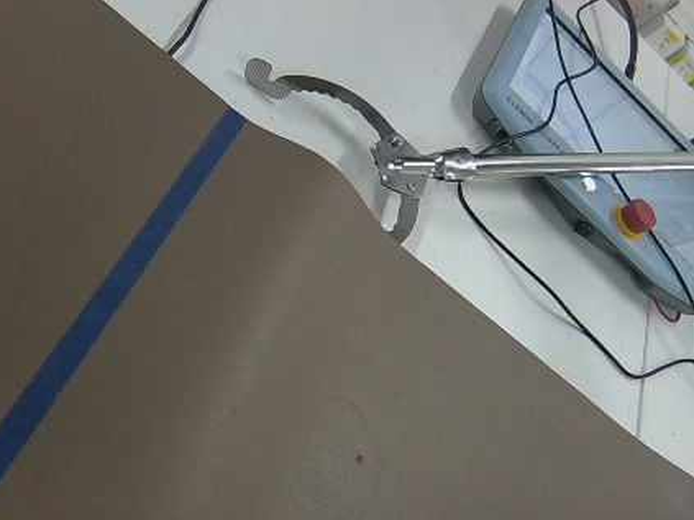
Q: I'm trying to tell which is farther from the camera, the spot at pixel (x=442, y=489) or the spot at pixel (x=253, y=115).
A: The spot at pixel (x=253, y=115)
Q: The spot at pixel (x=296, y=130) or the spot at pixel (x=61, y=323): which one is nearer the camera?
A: The spot at pixel (x=61, y=323)
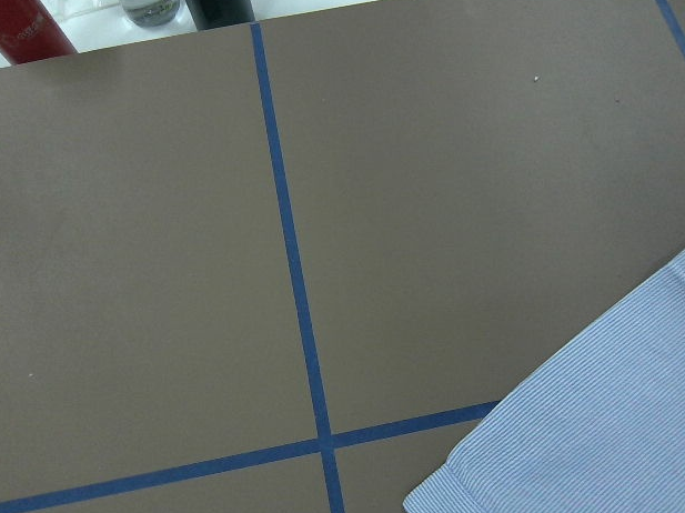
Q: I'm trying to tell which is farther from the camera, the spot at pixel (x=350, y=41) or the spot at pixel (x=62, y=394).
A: The spot at pixel (x=350, y=41)
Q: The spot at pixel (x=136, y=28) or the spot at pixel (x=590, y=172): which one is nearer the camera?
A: The spot at pixel (x=590, y=172)
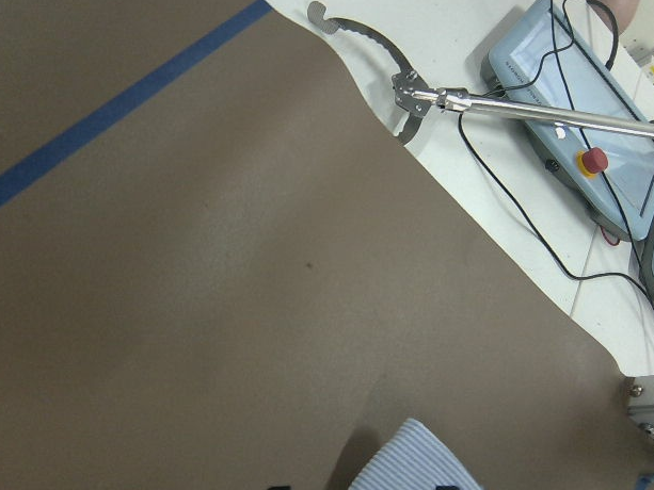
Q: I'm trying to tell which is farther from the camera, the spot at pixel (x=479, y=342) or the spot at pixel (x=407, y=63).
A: The spot at pixel (x=407, y=63)
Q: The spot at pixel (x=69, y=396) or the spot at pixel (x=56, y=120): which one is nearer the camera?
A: The spot at pixel (x=69, y=396)
